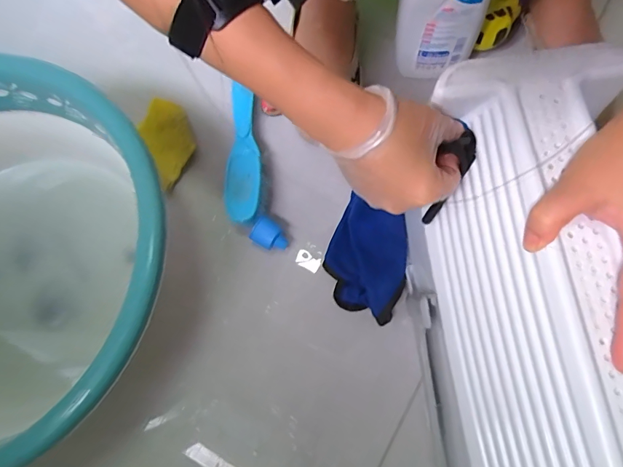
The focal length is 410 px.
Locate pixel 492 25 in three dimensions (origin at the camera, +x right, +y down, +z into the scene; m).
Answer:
(0.206, -0.238, 0.460)

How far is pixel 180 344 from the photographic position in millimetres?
452

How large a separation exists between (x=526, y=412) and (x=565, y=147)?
0.187 meters

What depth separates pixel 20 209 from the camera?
20.23 inches

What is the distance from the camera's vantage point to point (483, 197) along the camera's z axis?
1.020 ft

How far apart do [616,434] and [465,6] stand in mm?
382

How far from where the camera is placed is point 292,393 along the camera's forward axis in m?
0.432

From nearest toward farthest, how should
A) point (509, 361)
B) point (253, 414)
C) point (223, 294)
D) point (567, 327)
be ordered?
point (567, 327), point (509, 361), point (253, 414), point (223, 294)

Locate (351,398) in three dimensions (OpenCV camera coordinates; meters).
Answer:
(0.041, 0.172, 0.427)

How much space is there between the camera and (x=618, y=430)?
0.235 meters

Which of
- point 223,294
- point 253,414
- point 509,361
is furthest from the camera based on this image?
point 223,294

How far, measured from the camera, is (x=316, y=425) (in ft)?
1.389

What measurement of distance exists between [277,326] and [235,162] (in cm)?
18.8

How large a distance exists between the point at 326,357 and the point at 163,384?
17.2 centimetres

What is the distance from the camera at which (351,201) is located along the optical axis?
1.504 feet

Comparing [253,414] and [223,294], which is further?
[223,294]

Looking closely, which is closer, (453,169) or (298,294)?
(453,169)

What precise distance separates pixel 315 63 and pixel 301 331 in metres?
0.287

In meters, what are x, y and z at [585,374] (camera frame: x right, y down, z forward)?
(0.168, 0.086, 0.244)

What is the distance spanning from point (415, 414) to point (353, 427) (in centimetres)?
6.5

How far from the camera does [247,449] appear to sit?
41.8 centimetres

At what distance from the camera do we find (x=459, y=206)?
13.06 inches

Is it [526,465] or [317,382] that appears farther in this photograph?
[317,382]
